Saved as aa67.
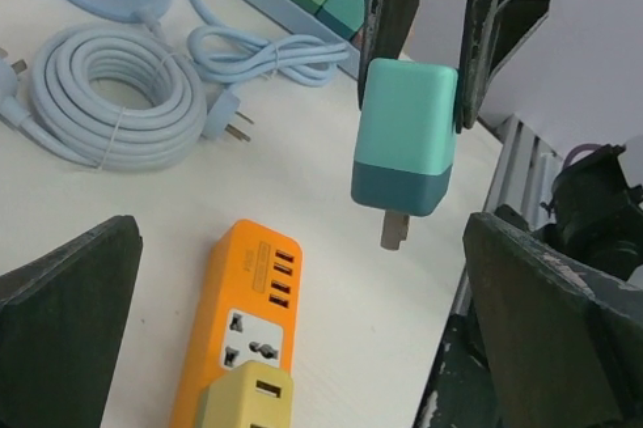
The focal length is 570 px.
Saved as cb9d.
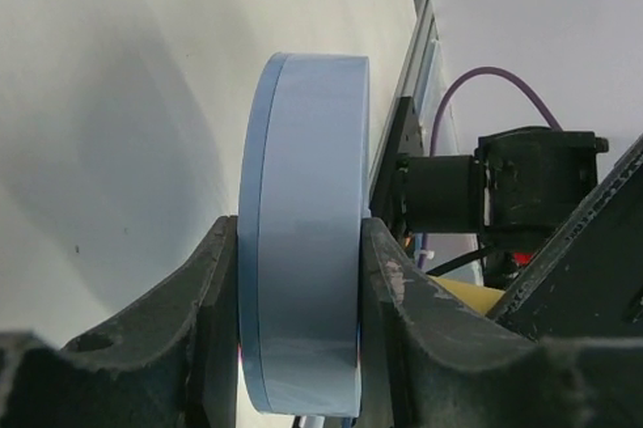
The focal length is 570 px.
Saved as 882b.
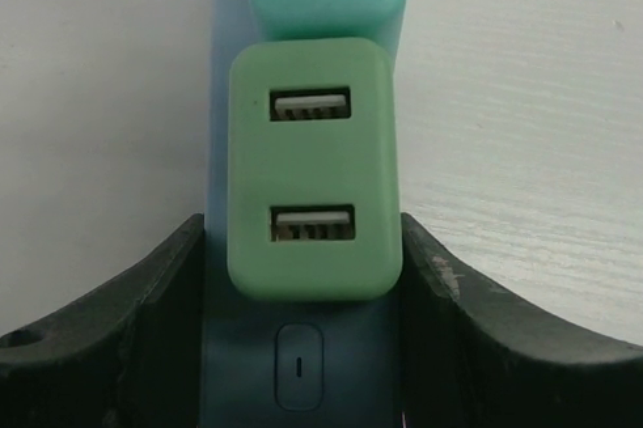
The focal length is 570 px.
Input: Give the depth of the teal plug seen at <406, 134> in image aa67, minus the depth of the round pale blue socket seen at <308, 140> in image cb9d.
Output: 1.5in
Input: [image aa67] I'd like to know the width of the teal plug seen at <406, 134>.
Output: about 1.1in
